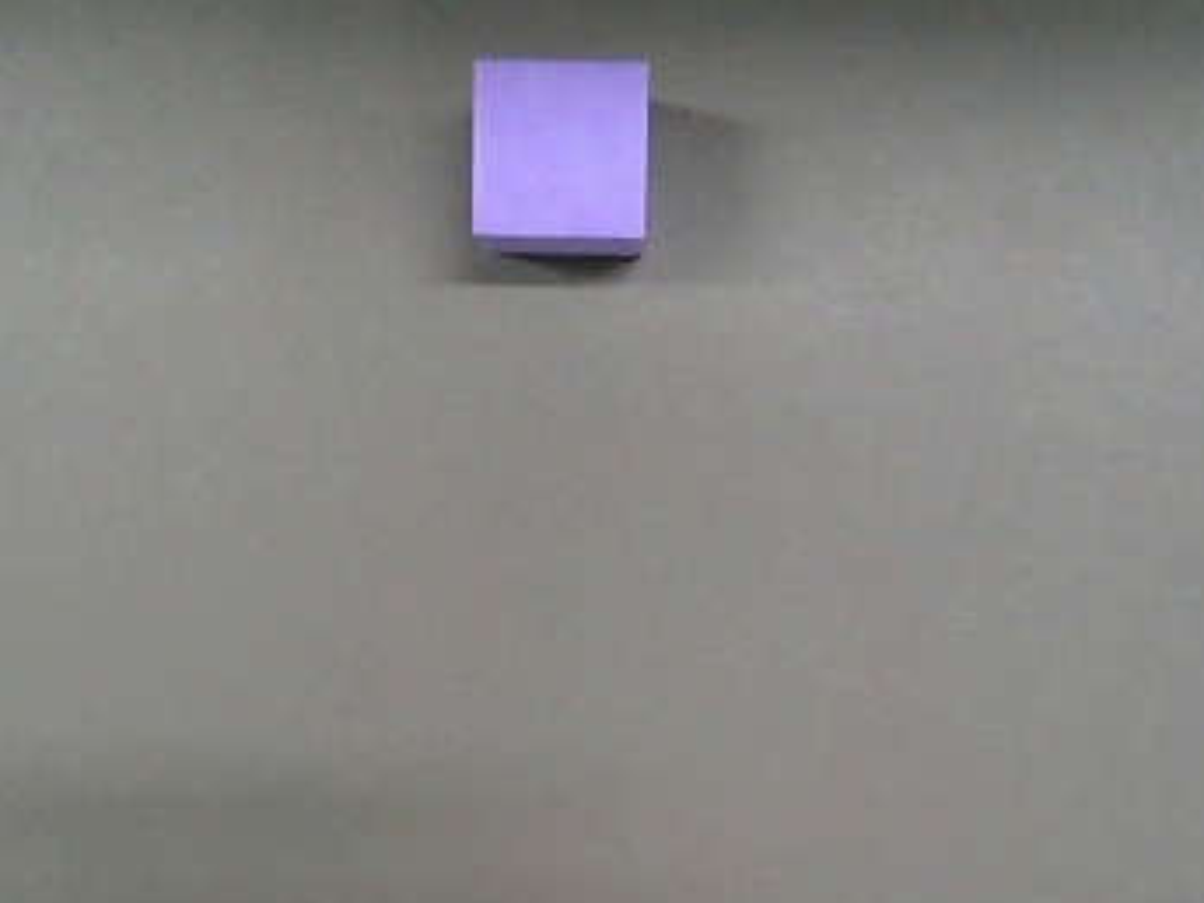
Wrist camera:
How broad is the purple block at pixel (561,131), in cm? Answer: 6.0 centimetres.
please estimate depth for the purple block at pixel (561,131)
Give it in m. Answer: 0.472 metres.
